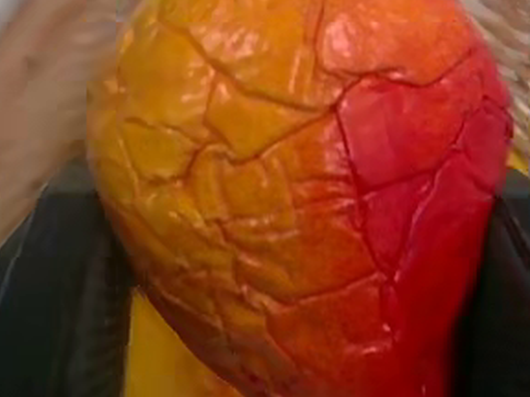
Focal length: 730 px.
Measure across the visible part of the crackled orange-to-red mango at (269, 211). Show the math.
Real span ~ 3.9 cm
Edge pixels: (96, 180), (478, 250)
Apparent span = sqrt((478 - 96)**2 + (250 - 180)**2) = 388 px
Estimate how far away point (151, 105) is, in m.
0.072
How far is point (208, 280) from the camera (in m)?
0.070
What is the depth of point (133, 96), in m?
0.074
